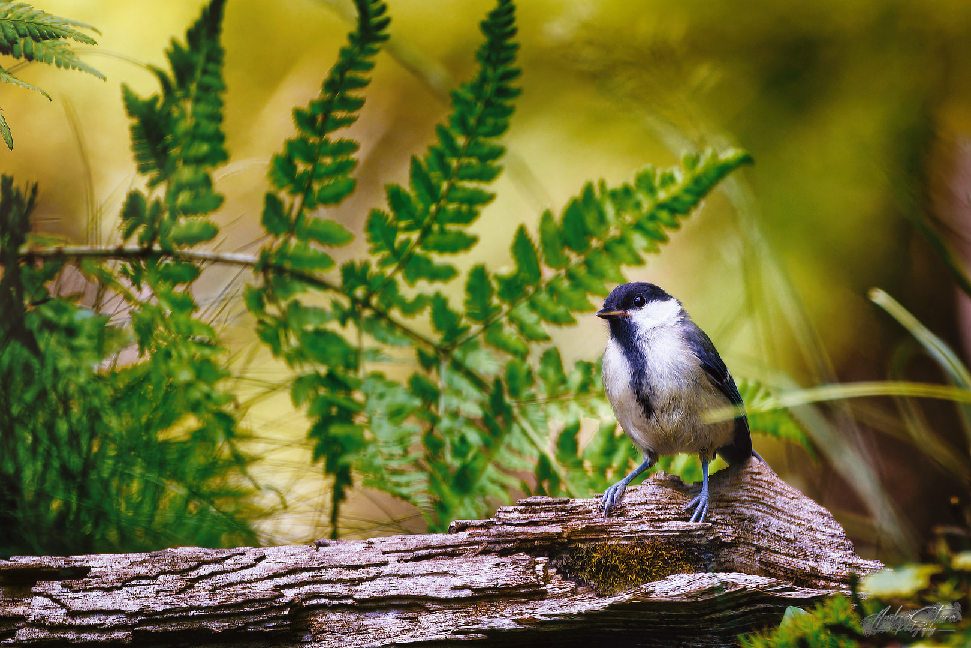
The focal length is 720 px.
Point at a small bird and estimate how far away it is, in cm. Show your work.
Location: (667, 387)
Opposite edges: (630, 284), (706, 513)
Span in pixels = sqrt((706 - 630)^2 + (513 - 284)^2) = 241 px
Actual span: about 10.5 cm
Depth = focal length * actual span / span in pixels = 720 * 10.5 / 241 = 31.4 cm
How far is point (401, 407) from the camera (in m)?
0.36
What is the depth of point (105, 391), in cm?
34.7
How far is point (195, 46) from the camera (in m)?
0.35
